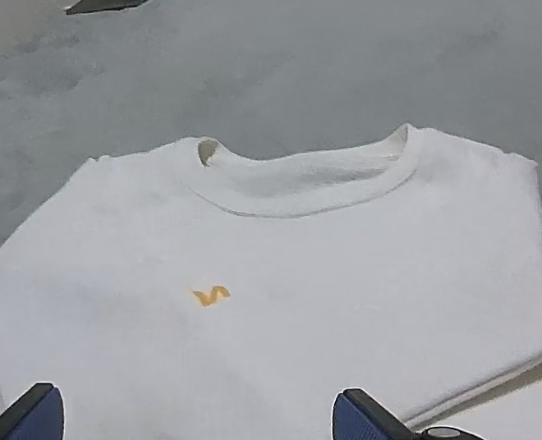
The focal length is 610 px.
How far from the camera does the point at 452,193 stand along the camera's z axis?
31.8 centimetres

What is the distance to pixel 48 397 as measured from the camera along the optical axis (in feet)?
0.39

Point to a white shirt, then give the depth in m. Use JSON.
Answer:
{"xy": [274, 310], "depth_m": 0.273}

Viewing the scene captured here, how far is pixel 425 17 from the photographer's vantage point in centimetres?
63.7

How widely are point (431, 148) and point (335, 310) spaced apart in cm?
13.8

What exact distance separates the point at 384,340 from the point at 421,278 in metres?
0.04

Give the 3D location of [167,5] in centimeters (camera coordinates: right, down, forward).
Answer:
(-15.6, -34.1, 92.2)

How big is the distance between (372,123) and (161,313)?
231 millimetres

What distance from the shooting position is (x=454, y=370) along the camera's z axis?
22.0 centimetres

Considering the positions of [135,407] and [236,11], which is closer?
[135,407]

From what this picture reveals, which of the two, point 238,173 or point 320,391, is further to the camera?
point 238,173

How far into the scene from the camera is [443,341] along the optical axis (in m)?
0.23

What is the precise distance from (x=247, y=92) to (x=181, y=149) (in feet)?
0.50

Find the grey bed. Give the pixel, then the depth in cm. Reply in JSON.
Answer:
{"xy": [438, 31], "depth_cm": 59.1}

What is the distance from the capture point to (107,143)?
50.2 cm

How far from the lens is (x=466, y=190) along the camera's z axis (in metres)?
0.32

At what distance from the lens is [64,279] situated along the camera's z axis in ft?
1.05

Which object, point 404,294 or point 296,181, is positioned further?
point 296,181

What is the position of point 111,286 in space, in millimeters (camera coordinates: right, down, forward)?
(-82, 34, 310)
